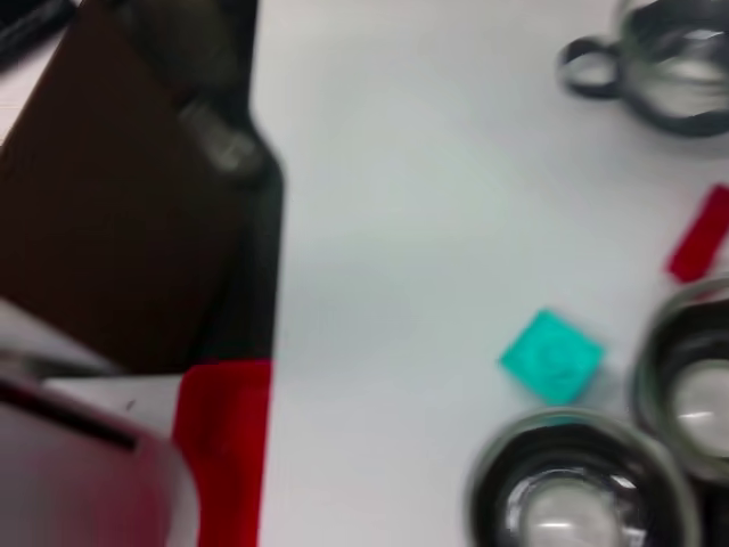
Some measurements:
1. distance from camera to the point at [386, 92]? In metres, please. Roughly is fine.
0.38 m
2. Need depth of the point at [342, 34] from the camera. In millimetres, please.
409 mm
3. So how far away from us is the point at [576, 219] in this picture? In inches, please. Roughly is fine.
13 in
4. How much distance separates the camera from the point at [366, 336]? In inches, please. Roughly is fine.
13 in
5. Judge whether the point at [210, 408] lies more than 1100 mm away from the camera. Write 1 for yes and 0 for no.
0
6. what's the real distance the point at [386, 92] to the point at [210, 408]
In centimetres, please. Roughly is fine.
55 cm
